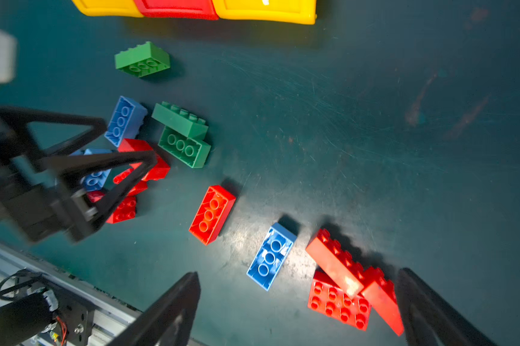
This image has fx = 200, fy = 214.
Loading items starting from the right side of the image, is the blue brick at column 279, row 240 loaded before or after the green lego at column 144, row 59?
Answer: before
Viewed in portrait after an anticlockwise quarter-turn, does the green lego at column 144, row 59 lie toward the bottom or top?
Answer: bottom
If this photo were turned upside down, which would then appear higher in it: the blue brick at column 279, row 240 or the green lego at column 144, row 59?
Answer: the blue brick
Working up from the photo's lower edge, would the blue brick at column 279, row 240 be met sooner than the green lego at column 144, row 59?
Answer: yes
